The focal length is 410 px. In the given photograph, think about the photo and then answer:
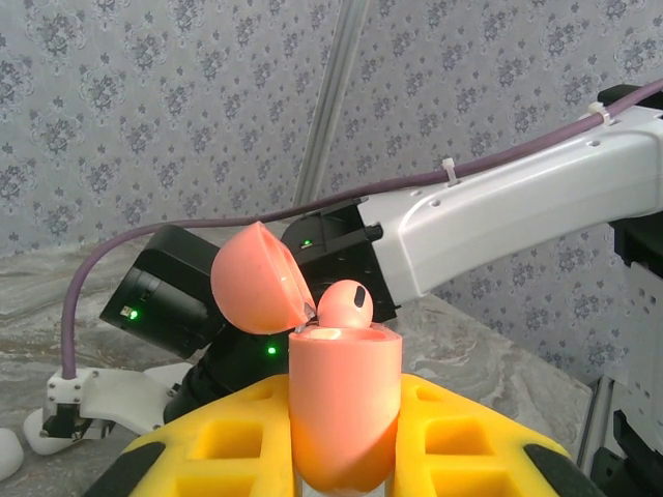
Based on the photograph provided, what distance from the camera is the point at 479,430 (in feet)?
0.22

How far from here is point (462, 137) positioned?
78.7cm

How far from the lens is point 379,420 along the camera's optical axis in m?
0.07

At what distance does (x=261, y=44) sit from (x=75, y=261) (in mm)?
493

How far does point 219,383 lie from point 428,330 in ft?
1.57

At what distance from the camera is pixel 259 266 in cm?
7.0

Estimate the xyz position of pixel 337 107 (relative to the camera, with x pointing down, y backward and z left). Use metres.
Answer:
(-0.328, -0.938, -0.001)

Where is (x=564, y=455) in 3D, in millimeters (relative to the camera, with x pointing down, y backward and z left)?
(30, -59, -33)

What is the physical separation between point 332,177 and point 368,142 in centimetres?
13.1

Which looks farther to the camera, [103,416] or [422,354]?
[422,354]

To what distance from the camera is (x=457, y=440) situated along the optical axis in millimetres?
70

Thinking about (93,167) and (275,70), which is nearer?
(93,167)

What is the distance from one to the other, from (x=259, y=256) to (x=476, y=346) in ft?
2.22

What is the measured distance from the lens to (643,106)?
0.25 meters

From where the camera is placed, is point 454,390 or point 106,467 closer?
point 106,467

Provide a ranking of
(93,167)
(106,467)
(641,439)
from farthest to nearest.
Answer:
(93,167)
(641,439)
(106,467)

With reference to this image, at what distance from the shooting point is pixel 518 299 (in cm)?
77.5

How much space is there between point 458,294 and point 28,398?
0.72m

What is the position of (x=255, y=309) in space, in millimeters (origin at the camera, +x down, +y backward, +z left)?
(11, -72, 14)

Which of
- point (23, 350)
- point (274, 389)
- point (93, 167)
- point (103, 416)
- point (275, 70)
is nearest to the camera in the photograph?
point (274, 389)

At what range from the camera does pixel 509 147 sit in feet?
2.43

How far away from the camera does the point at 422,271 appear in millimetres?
239

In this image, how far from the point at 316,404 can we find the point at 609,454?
62.4cm
